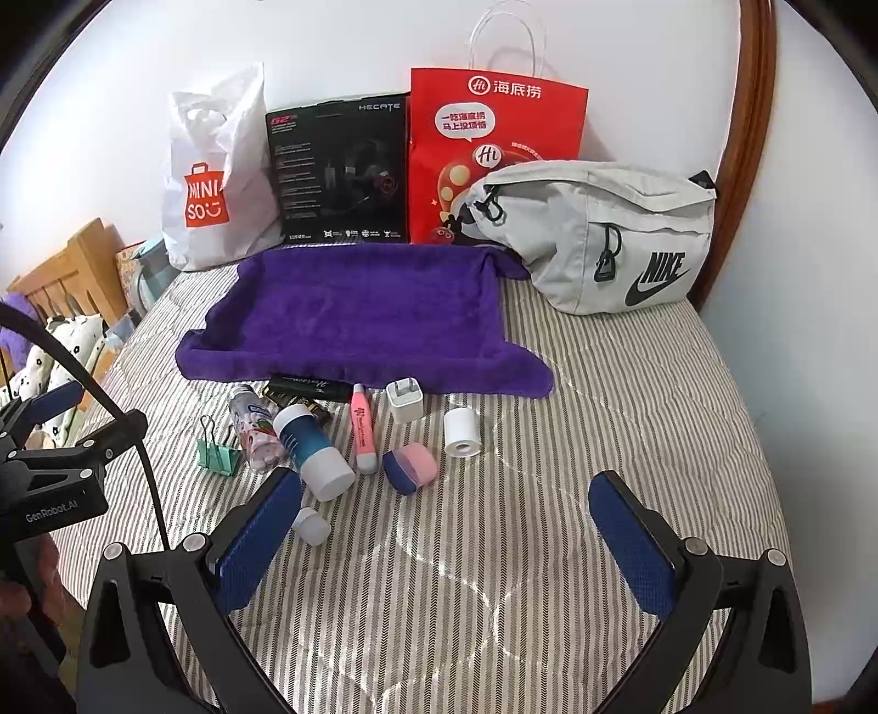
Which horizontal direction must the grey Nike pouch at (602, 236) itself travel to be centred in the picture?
left
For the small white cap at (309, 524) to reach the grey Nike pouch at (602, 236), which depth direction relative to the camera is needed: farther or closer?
farther
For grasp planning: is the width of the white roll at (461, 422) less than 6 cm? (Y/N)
Y
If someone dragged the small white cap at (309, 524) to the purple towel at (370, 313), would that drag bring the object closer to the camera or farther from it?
farther
